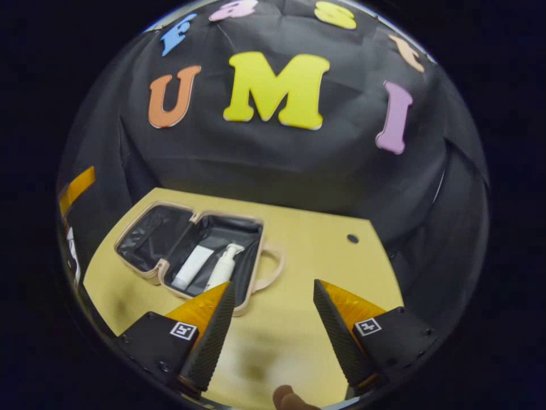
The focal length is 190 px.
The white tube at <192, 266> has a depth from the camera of 44 centimeters.
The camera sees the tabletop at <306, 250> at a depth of 59 centimeters.
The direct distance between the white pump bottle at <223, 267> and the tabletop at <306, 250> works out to 28 centimeters.
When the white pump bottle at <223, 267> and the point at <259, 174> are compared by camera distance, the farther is the point at <259, 174>.
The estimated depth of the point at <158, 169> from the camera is 81 centimeters.
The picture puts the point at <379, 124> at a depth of 56 centimeters.
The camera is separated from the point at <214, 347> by 7 centimeters.
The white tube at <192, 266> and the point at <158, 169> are 65 centimeters apart.
